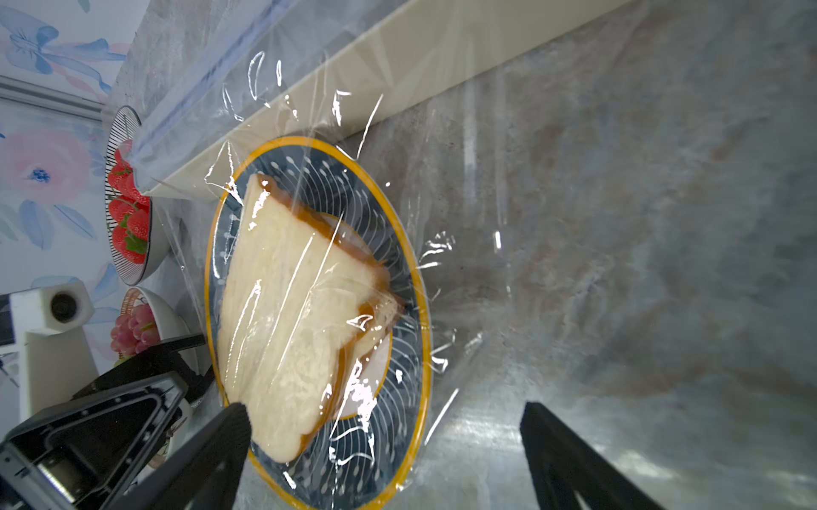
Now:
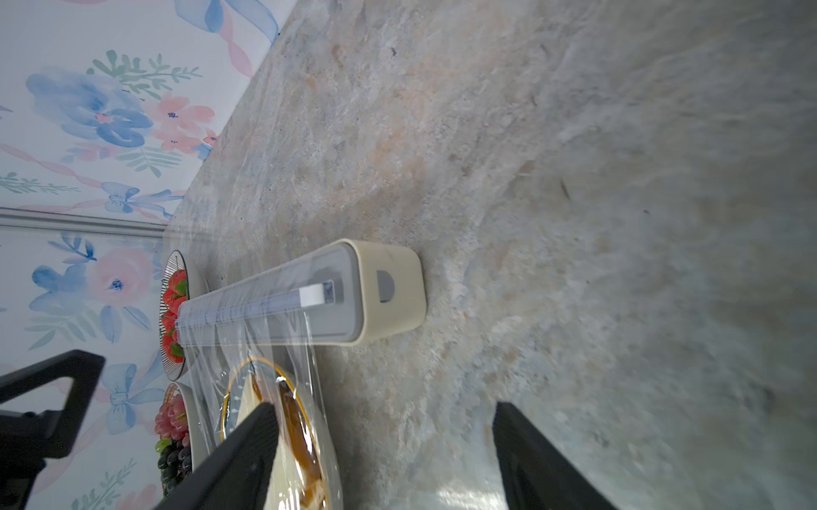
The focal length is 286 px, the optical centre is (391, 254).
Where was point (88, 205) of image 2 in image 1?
out of view
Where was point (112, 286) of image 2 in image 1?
[34, 176]
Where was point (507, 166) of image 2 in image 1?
out of view
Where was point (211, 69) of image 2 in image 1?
out of view
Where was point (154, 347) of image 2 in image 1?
[104, 259]
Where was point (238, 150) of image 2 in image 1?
out of view
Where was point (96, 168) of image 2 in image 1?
out of view
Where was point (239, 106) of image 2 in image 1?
out of view
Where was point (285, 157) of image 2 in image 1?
out of view
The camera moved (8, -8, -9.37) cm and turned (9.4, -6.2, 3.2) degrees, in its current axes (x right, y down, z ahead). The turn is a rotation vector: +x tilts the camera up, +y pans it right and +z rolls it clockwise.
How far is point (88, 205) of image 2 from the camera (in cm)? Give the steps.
In image 1: out of view, so can't triangulate
Depth by eye ≈ 64.2 cm
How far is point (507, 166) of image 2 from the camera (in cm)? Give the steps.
In image 1: out of view, so can't triangulate
Depth by eye ≈ 16.1 cm
